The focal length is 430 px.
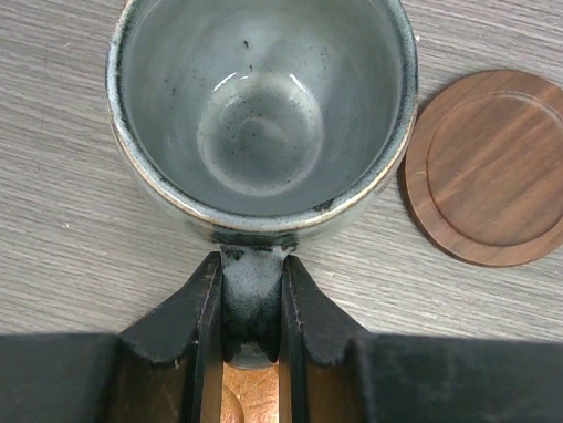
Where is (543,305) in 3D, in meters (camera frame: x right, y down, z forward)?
(0.124, 0.044, 0.212)

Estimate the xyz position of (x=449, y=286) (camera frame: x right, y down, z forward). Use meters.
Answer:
(0.079, 0.035, 0.210)

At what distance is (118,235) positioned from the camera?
0.203 metres

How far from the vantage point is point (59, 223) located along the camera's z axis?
0.201 meters

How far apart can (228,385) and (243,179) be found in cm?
10.8

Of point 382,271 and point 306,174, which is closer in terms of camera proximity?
point 306,174

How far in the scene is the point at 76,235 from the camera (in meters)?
0.202

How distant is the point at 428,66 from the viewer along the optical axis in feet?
0.676

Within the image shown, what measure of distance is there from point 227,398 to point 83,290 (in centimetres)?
8.5

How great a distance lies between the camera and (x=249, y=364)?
0.124m

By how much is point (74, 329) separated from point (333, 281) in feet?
0.415

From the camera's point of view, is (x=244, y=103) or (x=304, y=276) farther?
(x=244, y=103)

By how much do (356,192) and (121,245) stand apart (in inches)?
5.38

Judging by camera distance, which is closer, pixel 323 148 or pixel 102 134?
pixel 323 148

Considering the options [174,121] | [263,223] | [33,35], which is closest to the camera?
[263,223]

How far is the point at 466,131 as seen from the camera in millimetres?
202

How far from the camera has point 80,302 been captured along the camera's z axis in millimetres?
203

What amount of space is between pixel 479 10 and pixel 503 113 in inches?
1.96

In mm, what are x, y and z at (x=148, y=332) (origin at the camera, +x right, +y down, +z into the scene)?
(-24, 22, 78)

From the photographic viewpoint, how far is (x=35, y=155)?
0.200 meters

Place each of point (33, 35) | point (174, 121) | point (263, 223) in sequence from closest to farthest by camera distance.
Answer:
point (263, 223) < point (174, 121) < point (33, 35)

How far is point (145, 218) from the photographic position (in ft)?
0.665
